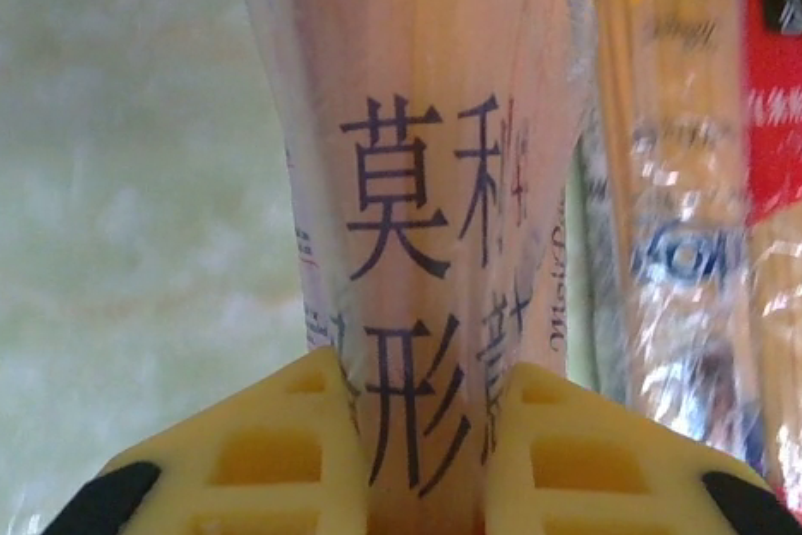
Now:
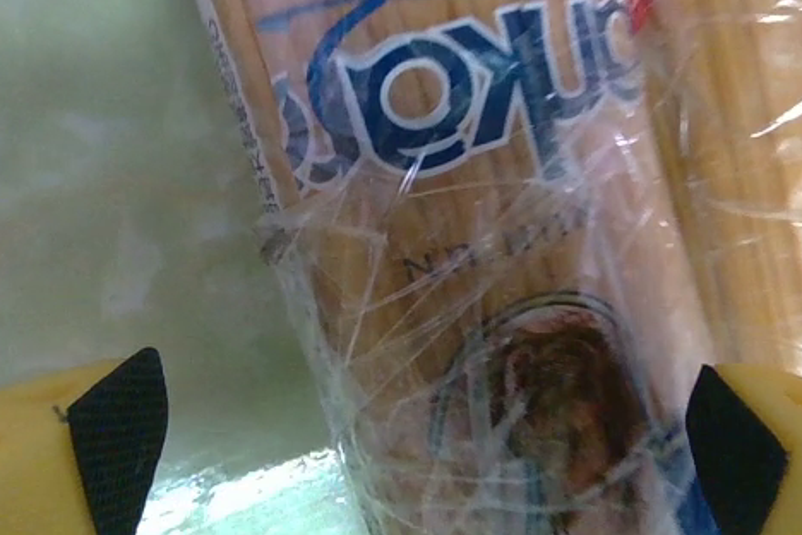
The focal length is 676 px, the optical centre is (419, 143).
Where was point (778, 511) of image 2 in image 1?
on the gripper
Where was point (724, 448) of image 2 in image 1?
on the gripper
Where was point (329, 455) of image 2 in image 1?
hidden
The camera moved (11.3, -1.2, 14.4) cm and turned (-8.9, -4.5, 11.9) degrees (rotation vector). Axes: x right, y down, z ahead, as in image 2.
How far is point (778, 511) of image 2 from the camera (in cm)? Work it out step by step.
Match in image 1: it moves with the camera, so can't triangulate
Depth ≈ 7.3 cm
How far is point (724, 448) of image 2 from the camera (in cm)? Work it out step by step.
Match in image 1: it moves with the camera, so can't triangulate
Depth ≈ 8.5 cm
